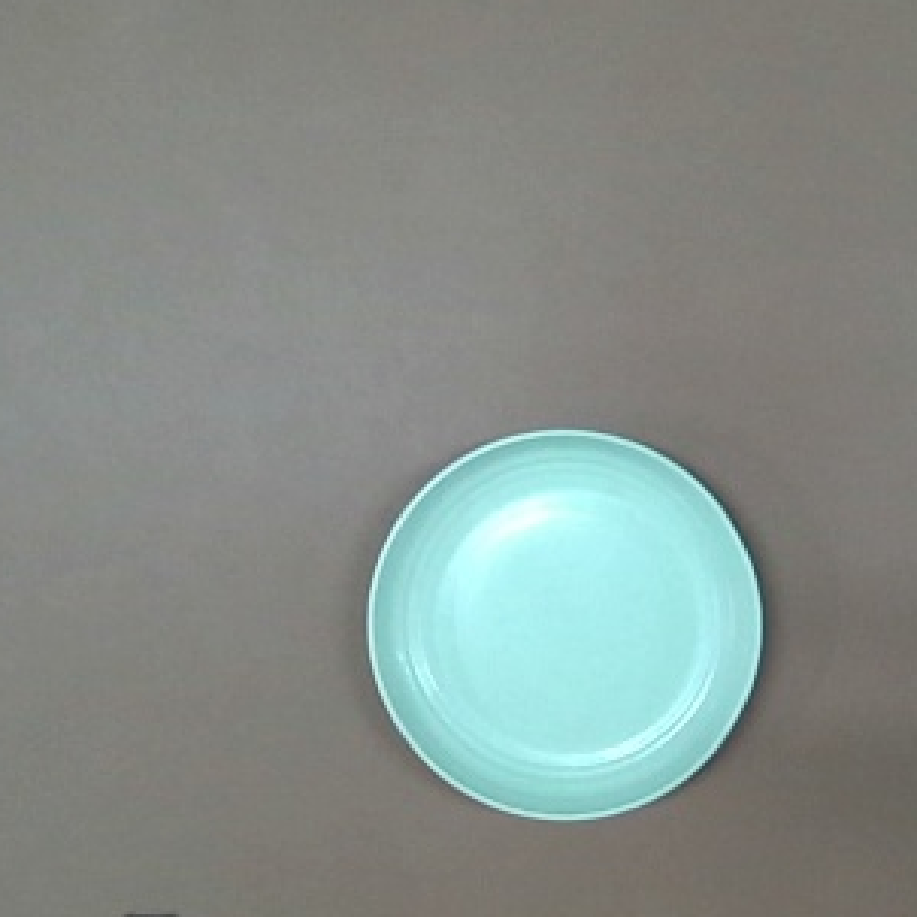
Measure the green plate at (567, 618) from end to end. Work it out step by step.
Real span ≈ 20.0 cm
Edges: (370, 624), (761, 624)
Span in the image = 761 - 370 = 391 px
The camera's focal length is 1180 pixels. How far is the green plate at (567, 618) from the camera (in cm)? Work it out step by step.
Depth = focal length × real span / span in the image = 1180 × 20.0 / 391 = 60.4 cm
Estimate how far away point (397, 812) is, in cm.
62.5
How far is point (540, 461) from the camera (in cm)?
60.4
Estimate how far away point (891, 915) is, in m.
0.625
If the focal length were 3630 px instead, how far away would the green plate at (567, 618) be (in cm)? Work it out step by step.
Depth = focal length × real span / span in the image = 3630 × 20.0 / 391 = 185.7 cm
